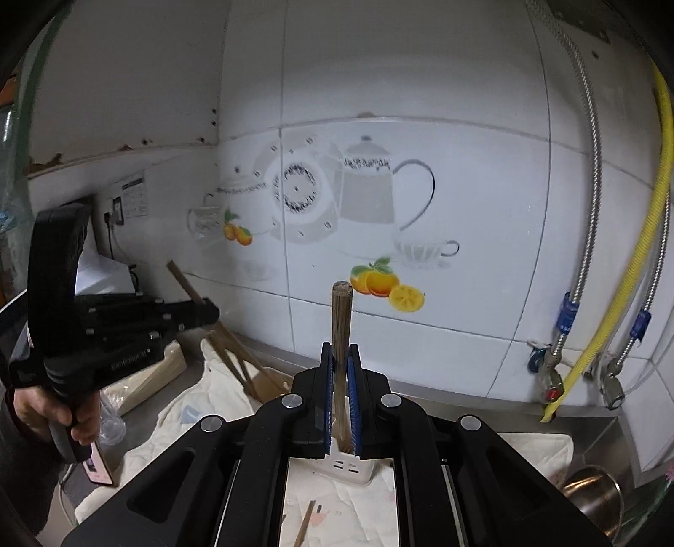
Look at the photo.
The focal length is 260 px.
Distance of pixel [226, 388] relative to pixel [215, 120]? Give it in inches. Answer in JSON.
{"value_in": 19.5}
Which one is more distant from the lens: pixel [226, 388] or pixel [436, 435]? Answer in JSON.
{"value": "pixel [226, 388]"}
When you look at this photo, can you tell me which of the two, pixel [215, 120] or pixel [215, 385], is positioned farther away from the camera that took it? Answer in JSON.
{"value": "pixel [215, 385]"}
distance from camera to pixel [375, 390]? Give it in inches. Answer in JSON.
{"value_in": 3.5}
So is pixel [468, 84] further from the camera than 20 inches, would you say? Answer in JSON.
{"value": false}
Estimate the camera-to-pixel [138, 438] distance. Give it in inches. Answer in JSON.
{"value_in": 13.1}
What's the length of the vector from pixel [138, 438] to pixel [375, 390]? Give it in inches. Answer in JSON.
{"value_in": 21.4}
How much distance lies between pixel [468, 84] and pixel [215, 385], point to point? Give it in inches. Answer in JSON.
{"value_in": 25.4}
